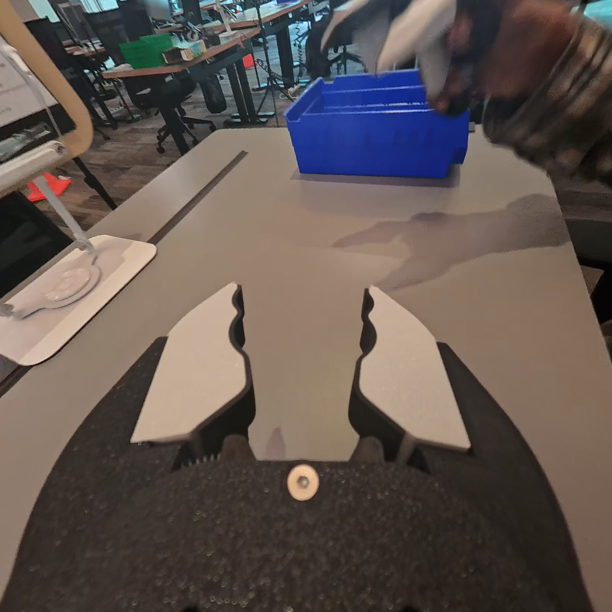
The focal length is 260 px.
The distance between the camera and point column 527, row 392 comes out to 221 millimetres.
The distance between the camera and point column 156, row 489 comes out to 48 millimetres.
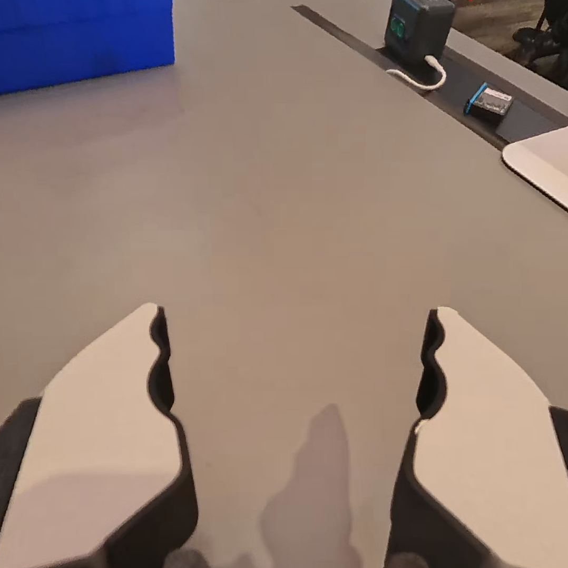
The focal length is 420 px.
The distance between the camera and point column 527, row 22 comes out to 3028 millimetres.
The distance between the camera and point column 318, row 400 comes out to 233 millimetres.
